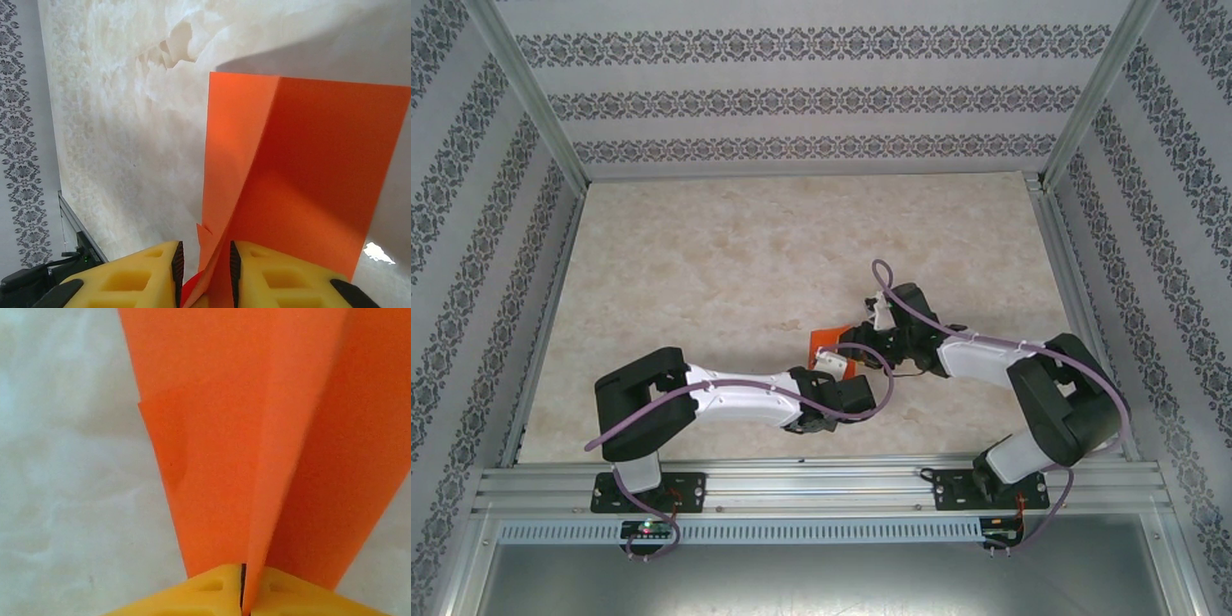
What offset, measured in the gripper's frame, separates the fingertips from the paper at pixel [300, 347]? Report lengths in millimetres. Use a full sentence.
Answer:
The move that takes the tool tip to the paper at pixel [300, 347], in its own frame, is 13 millimeters to the right, 49 millimeters up and 31 millimeters forward.
